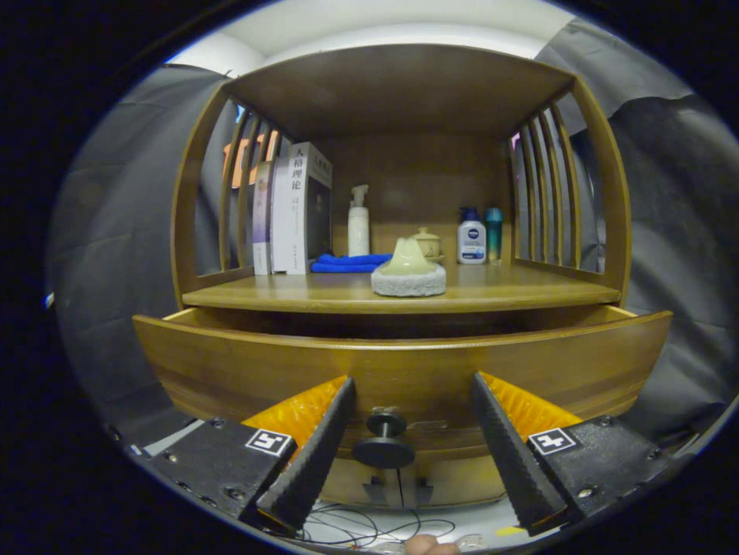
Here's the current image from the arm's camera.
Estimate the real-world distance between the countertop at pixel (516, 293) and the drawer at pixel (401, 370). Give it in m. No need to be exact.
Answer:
0.15 m
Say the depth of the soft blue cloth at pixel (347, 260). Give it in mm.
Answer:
413 mm
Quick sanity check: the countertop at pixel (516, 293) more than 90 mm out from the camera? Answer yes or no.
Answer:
yes
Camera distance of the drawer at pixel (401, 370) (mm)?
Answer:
137 mm
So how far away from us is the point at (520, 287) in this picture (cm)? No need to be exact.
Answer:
23 cm
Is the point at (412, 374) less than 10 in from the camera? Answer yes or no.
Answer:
yes
